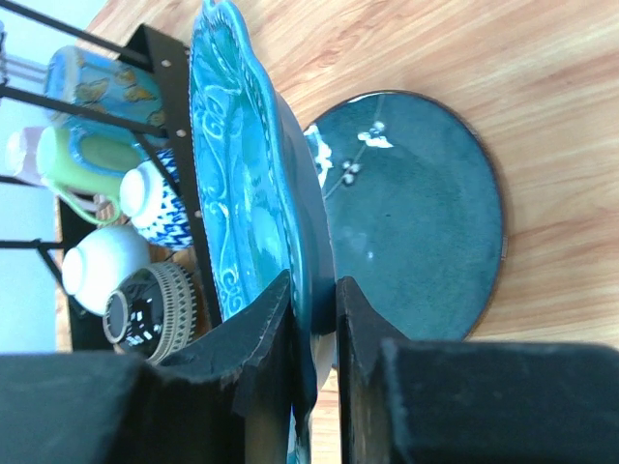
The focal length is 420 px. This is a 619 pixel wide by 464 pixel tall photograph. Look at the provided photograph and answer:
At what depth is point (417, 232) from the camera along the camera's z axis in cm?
29.2

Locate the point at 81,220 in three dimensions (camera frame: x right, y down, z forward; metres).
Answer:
(-0.330, -0.016, 0.620)

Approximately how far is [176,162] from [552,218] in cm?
32.7

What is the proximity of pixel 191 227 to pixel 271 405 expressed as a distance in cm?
31.7

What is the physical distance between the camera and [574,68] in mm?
242

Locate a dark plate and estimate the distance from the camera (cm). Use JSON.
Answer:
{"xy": [411, 212], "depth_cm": 29.7}

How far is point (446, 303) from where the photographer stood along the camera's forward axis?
266 millimetres

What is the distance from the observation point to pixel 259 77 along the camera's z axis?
14.1cm

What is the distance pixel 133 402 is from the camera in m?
0.036

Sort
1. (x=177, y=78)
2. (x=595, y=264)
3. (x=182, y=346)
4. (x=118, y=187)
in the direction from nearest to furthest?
(x=595, y=264), (x=182, y=346), (x=177, y=78), (x=118, y=187)

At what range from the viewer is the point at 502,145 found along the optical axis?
0.879ft

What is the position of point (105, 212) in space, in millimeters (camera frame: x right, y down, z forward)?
(-259, -26, 543)

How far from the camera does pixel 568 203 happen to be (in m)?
0.240

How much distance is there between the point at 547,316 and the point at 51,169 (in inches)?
19.63

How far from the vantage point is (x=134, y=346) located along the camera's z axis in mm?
427

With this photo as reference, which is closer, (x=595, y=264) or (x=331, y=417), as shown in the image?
(x=595, y=264)

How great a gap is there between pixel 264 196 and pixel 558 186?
7.04 inches

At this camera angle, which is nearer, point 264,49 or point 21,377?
point 21,377
